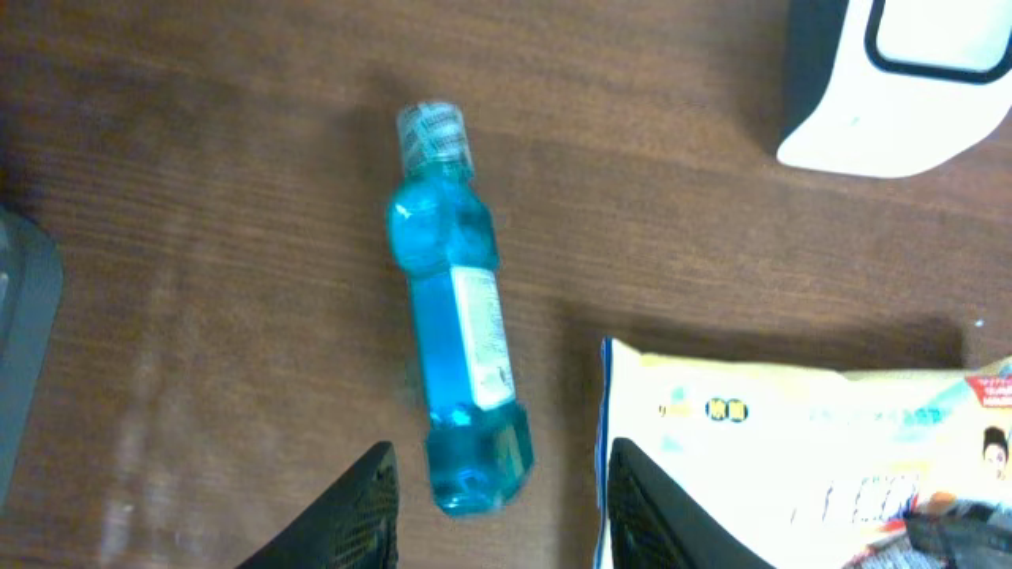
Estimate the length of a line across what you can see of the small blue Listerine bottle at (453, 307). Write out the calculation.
Real span ~ 3.5 cm
Opposite edges: (415, 314), (498, 300)
Apparent span = sqrt((498 - 415)**2 + (314 - 300)**2) = 84 px
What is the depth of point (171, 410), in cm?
25.7
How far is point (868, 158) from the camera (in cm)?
27.7
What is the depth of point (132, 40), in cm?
27.9
